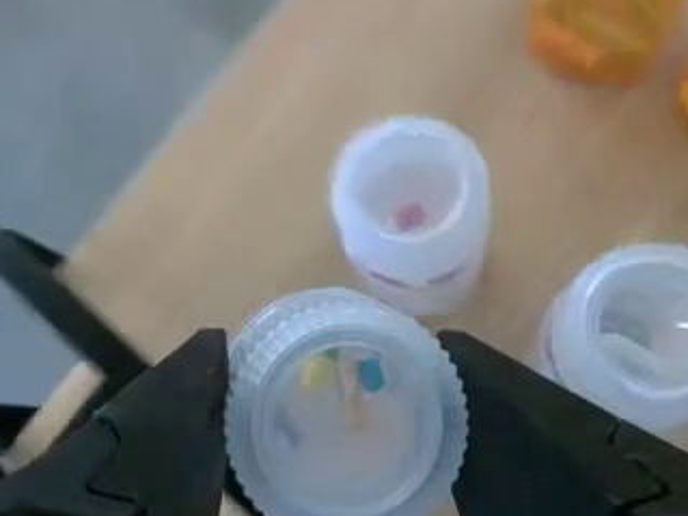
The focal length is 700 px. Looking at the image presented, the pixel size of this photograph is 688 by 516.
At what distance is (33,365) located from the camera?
1267 mm

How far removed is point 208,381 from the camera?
0.085m

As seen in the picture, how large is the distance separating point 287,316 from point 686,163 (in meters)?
0.142

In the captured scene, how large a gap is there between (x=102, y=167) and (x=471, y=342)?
4.466 feet

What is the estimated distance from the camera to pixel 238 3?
1400mm

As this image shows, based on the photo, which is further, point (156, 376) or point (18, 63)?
point (18, 63)

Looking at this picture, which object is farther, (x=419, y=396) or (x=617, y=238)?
(x=617, y=238)

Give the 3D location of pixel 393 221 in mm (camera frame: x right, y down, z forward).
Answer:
(10, -8, 144)

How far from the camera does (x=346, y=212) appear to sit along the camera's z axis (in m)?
0.140

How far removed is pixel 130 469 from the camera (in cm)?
6.2

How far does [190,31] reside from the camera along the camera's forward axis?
1.400m

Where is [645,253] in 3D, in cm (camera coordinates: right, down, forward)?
(5.4, -0.1, 13.2)

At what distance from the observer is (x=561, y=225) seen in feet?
0.642

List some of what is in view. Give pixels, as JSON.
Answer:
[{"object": "clear medicine bottle", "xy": [344, 415]}]

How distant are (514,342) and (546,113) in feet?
0.218

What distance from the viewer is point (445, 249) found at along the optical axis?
0.457 feet

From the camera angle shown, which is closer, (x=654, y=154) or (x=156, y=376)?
(x=156, y=376)

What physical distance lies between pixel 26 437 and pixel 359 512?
1.034ft
